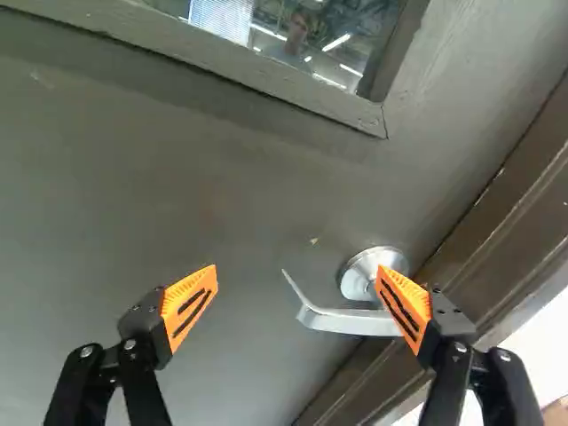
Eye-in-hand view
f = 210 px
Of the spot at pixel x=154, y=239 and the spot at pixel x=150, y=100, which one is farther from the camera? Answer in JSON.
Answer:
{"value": "spot at pixel x=154, y=239"}
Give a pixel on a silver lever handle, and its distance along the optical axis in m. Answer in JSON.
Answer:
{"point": [343, 321], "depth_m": 0.19}
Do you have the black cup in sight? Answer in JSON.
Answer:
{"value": false}
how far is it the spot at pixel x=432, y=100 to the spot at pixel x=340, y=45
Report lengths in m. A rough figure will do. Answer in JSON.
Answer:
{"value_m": 0.09}
